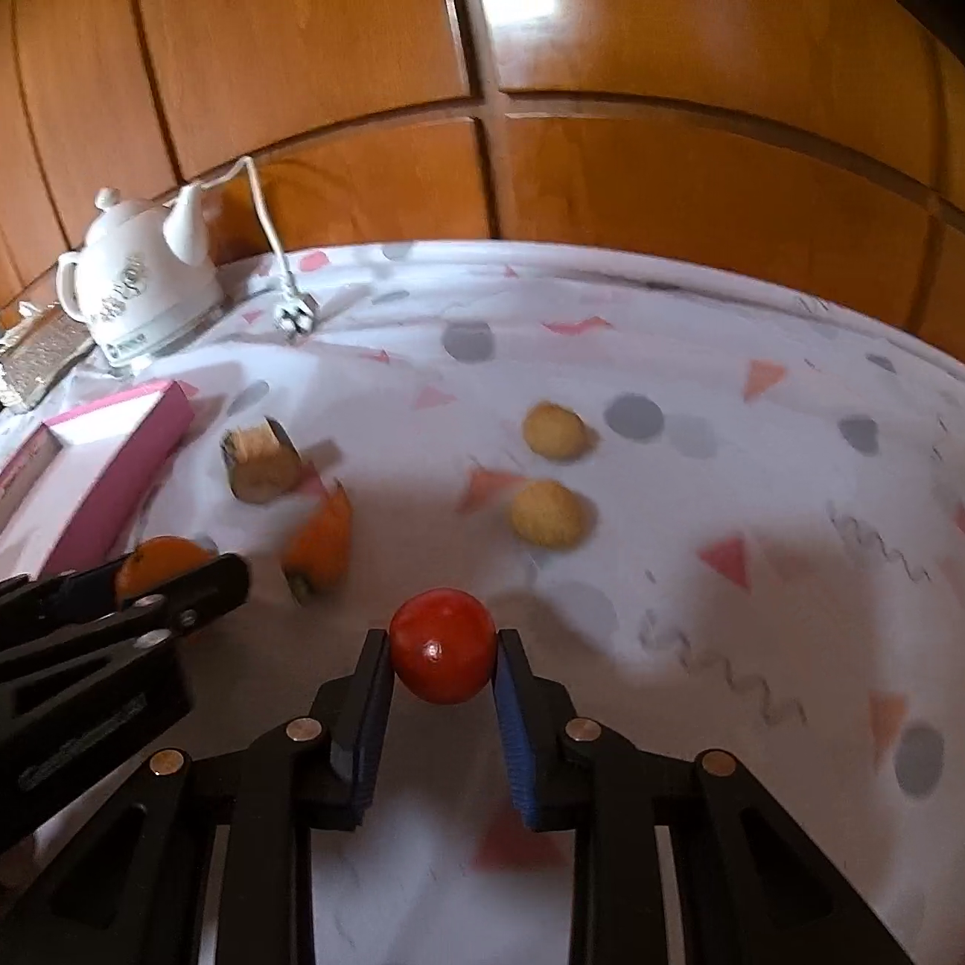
Prompt: Looking at this photo directly, which side of the picture is the carrot on, right or left?
(a) left
(b) right
Response: a

Prompt: Suppose the carrot and a cup placed at the exact middle of the image trade positions. Which way does the carrot travel, left or right?
(a) left
(b) right
Response: b

Prompt: In a nearest-first ordering of the carrot and the small glossy red tomato seen at (442, 645) by distance from the camera, would placing the small glossy red tomato seen at (442, 645) second be wrong or correct?
(a) correct
(b) wrong
Response: b

